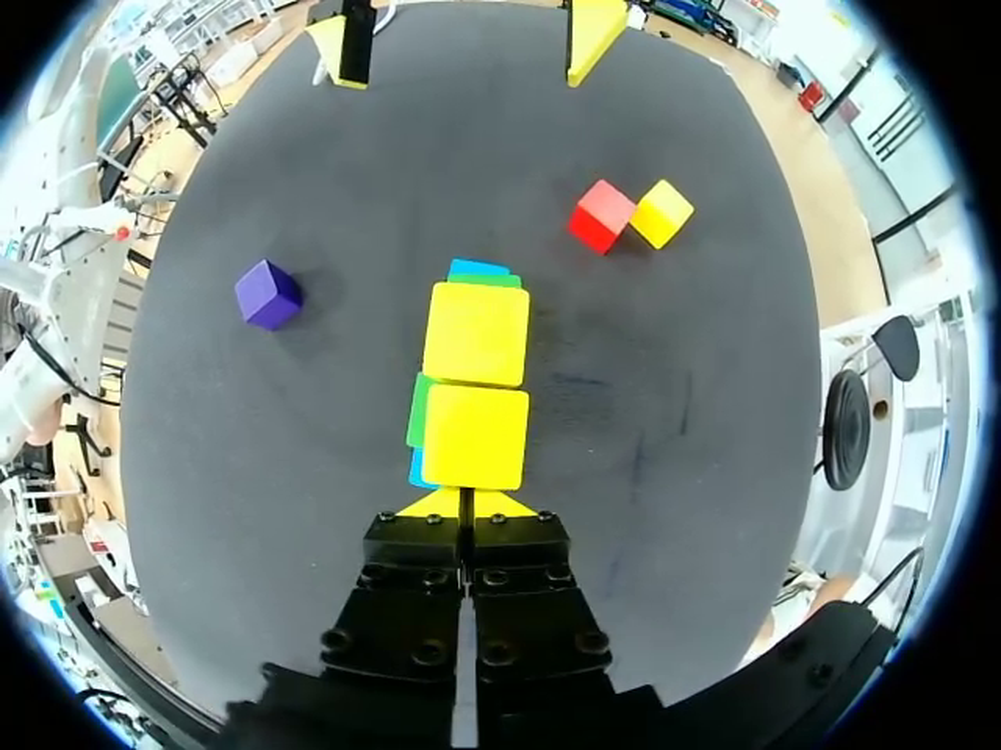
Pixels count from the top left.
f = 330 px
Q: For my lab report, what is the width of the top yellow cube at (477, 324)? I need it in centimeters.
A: 2.7 cm
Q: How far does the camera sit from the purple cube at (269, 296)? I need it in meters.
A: 0.164 m
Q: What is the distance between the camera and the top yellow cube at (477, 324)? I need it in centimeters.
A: 9.0 cm
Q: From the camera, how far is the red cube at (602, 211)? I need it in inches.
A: 6.7 in
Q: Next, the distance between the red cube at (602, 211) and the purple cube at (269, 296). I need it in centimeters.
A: 20.2 cm
